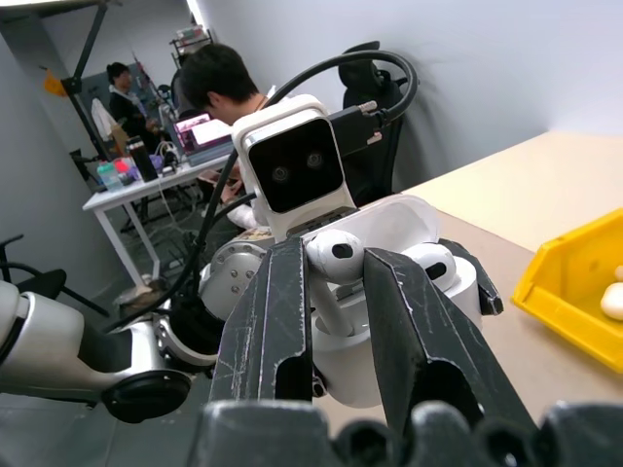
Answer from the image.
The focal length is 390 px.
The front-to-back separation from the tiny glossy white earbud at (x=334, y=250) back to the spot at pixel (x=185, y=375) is 211 mm.
